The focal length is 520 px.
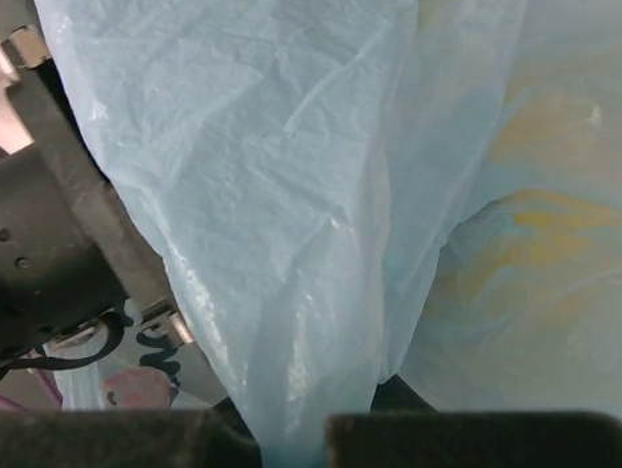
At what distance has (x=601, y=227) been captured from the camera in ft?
0.560

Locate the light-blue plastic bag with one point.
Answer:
(316, 127)

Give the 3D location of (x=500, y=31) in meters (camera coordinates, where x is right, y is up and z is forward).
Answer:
(0.060, 0.064, 0.162)

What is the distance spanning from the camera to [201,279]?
8.6 cm

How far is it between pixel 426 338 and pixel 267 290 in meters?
0.129

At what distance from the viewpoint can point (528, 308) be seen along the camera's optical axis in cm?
18.3

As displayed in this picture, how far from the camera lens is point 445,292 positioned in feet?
0.638

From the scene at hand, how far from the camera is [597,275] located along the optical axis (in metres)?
0.173

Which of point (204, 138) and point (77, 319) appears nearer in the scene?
point (204, 138)

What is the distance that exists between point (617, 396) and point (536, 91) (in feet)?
0.369

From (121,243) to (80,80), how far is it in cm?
4.7

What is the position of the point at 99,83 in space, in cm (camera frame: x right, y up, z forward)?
(-3.9, 2.8, 10.2)

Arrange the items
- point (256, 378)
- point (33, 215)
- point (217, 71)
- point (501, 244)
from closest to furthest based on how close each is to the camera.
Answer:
point (256, 378), point (217, 71), point (33, 215), point (501, 244)

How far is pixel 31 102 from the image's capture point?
13.6 centimetres

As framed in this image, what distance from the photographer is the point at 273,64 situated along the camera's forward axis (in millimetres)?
102

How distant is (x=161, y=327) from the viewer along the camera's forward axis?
140mm

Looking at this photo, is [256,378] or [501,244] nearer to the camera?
[256,378]

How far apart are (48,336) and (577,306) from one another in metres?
0.175
